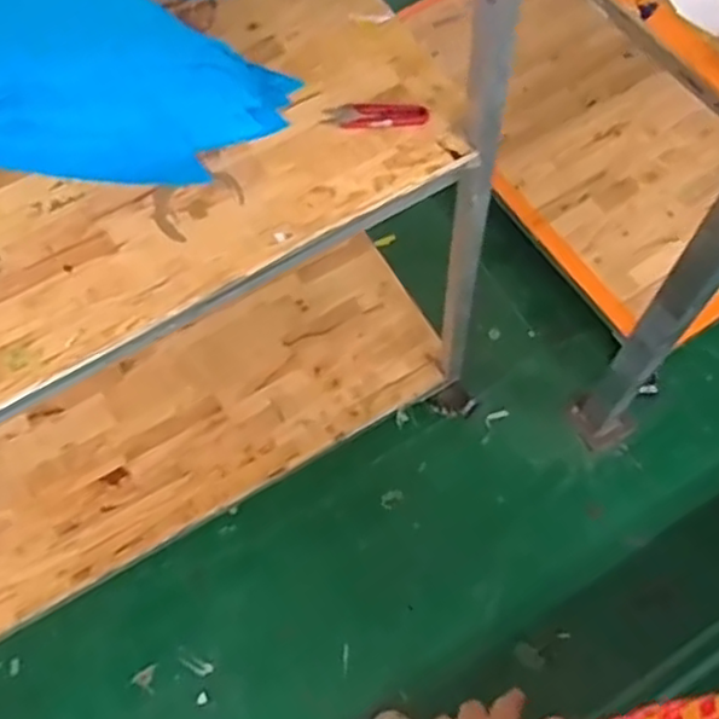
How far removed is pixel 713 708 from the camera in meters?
0.372

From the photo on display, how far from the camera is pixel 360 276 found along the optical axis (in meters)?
1.506

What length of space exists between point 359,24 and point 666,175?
0.946m

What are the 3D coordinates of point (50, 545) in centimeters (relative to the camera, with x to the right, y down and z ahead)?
(-52.2, 31.0, 135.3)

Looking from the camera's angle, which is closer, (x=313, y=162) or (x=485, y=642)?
(x=313, y=162)

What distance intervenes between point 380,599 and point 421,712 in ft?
0.632

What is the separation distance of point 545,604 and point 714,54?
1017mm

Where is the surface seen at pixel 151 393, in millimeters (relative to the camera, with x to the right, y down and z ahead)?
(-384, 60, 1454)

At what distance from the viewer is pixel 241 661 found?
1419mm

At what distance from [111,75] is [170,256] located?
0.690ft

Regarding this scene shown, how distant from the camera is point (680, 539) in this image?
62.68 inches

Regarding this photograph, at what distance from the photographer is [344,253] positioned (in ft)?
4.978

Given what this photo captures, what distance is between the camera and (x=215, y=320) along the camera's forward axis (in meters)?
1.496

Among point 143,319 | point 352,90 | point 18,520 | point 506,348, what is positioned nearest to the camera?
point 143,319

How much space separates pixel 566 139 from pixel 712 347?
51.2cm

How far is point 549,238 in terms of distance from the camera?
1.558 meters

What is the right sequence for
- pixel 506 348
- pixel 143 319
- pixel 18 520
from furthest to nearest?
pixel 506 348
pixel 18 520
pixel 143 319

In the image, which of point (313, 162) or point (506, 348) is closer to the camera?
point (313, 162)

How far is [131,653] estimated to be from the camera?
1.401 metres

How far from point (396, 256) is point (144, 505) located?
766 mm

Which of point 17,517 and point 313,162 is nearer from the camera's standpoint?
point 313,162

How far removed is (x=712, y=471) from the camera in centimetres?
159.4

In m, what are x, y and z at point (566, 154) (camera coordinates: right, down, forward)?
(0.430, -0.429, 1.603)
